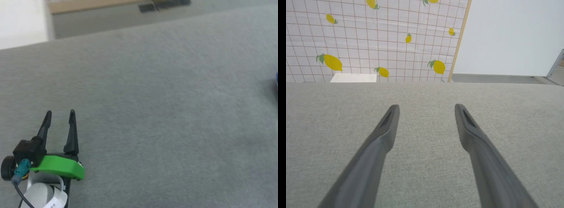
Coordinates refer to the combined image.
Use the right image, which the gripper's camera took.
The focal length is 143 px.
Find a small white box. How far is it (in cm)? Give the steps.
Location: (353, 78)
Edge pixels: (332, 78), (376, 78)
Apparent span = 376 - 332 = 44 px
Real span ≈ 21.7 cm
Distance = focal length · real span / apparent span = 143 · 21.7 / 44 = 70.5 cm
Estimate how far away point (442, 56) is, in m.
0.806
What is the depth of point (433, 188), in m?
0.152
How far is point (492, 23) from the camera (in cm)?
93.5
